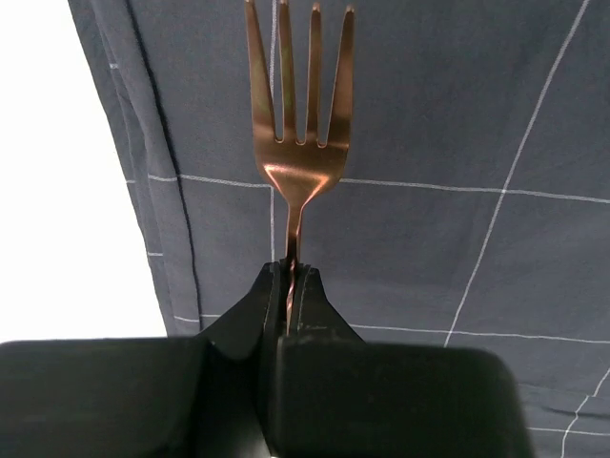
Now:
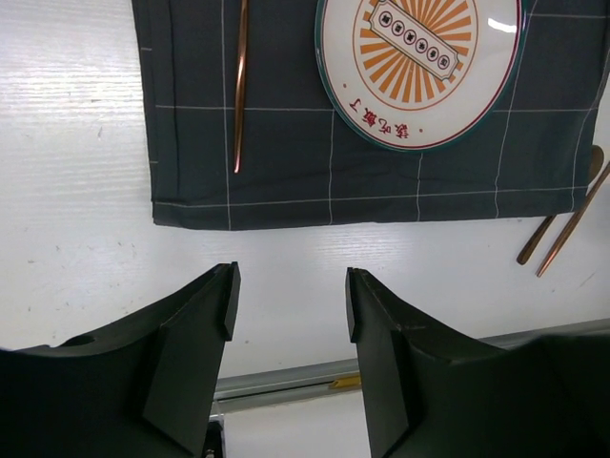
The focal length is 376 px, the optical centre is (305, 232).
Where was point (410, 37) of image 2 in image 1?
out of view
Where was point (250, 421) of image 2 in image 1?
out of view
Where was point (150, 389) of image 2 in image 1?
on the gripper
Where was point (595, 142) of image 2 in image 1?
out of view
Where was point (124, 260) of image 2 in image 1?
hidden
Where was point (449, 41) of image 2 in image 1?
out of view
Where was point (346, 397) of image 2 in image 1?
out of view
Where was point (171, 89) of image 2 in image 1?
[194, 299]
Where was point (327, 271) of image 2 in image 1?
out of view
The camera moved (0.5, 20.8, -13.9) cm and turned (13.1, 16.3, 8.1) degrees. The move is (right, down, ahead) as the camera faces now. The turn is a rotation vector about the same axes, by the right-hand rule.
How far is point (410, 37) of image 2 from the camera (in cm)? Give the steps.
Match in image 1: out of view, so can't triangulate
Depth by eye ≈ 33.6 cm
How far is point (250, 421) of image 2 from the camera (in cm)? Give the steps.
Match in image 1: out of view, so can't triangulate
Depth by eye ≈ 44.5 cm
